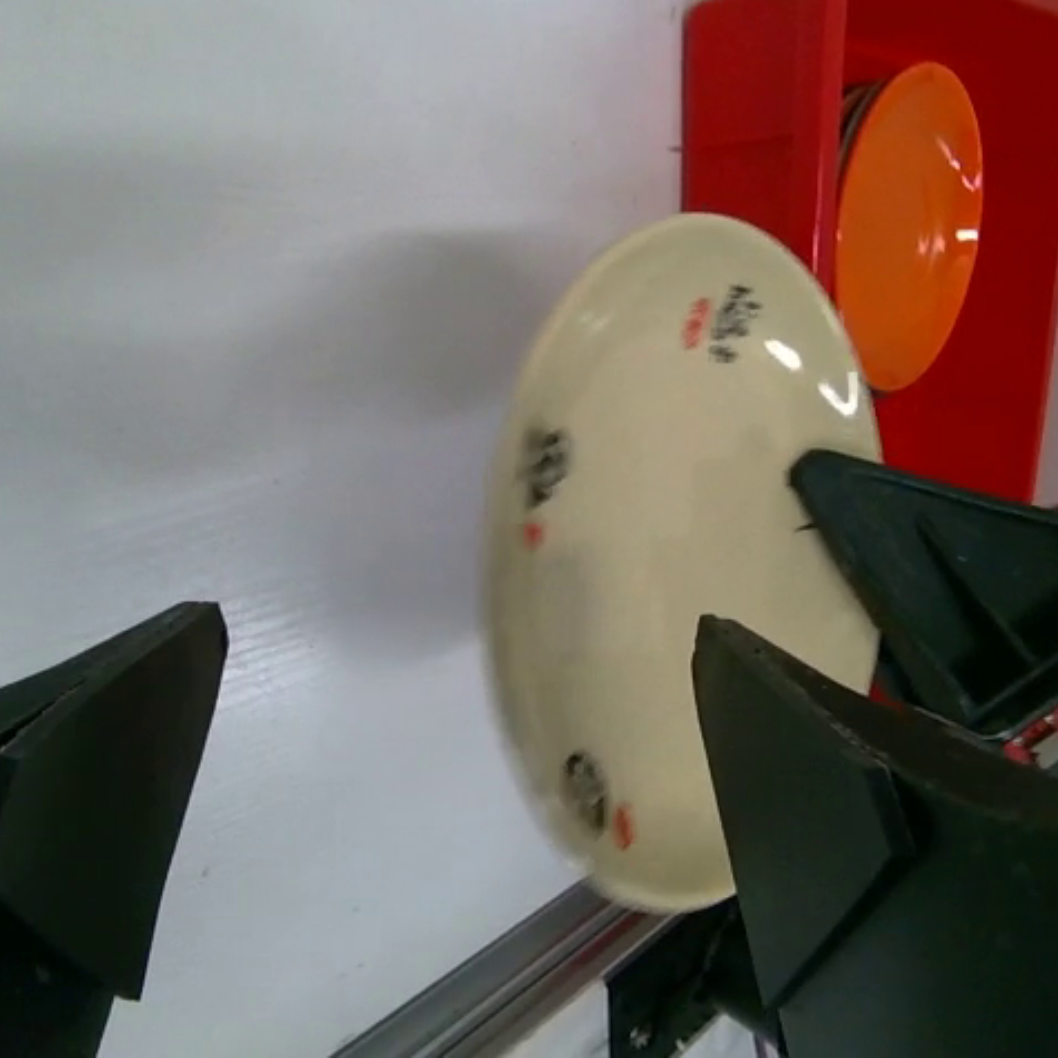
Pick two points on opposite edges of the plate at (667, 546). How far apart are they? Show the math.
True span ≈ 14.6 cm
Opposite edges: (676, 914), (685, 215)
Span in the image = sqrt((685 - 676)^2 + (914 - 215)^2) = 699 px
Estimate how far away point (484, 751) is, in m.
0.375
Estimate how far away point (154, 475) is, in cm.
25.7
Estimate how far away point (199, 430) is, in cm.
26.3
